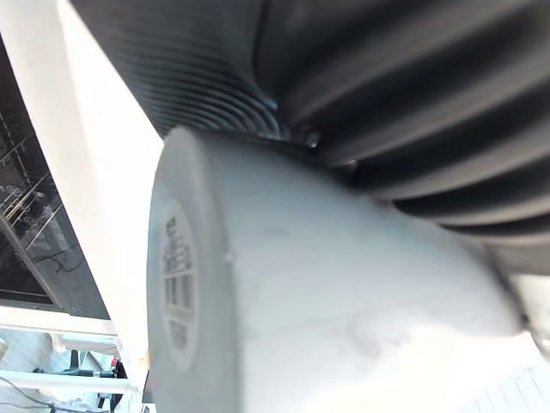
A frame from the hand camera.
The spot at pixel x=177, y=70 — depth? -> about 0.072 meters
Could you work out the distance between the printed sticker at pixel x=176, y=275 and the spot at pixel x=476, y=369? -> about 0.083 meters
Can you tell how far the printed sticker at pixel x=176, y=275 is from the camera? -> about 0.070 meters
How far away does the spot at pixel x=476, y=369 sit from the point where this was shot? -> about 0.068 meters
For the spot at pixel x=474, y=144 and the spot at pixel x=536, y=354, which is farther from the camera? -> the spot at pixel x=536, y=354
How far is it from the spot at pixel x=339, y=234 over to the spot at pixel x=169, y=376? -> about 0.066 meters
